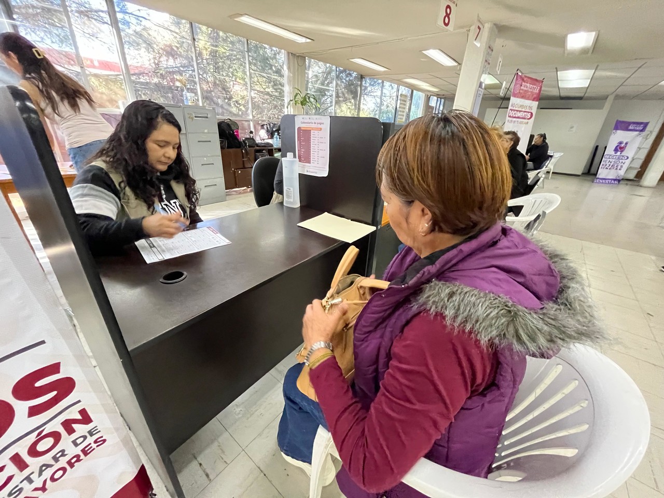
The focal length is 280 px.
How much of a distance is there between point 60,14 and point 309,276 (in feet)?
15.0

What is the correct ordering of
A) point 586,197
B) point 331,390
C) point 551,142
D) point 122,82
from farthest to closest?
point 551,142 > point 586,197 > point 122,82 > point 331,390

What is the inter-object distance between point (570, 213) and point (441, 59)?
365 centimetres

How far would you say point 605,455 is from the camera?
0.48 meters

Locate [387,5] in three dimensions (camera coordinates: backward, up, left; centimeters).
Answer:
(-316, 272, -62)

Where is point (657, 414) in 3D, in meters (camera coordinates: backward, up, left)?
(-1.37, -0.80, -1.57)

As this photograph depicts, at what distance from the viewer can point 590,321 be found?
1.61 ft

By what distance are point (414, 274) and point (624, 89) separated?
10.6m

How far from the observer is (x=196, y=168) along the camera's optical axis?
421 cm

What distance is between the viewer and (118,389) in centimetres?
78

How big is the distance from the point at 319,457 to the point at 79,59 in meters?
5.08

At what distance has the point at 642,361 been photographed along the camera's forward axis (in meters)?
1.67

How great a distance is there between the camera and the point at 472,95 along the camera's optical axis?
12.4ft

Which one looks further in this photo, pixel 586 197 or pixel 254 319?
pixel 586 197

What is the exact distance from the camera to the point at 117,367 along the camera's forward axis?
2.05 ft

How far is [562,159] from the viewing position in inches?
380

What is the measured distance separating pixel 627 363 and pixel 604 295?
0.92 meters

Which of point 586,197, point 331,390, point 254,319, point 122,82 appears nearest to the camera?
point 331,390

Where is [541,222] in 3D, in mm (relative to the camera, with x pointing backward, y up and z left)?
(-1825, 169, -1353)

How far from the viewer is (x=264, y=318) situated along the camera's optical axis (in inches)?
46.6

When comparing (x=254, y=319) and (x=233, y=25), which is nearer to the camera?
(x=254, y=319)

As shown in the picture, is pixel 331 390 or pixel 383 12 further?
pixel 383 12

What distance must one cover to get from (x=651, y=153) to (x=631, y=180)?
883 mm
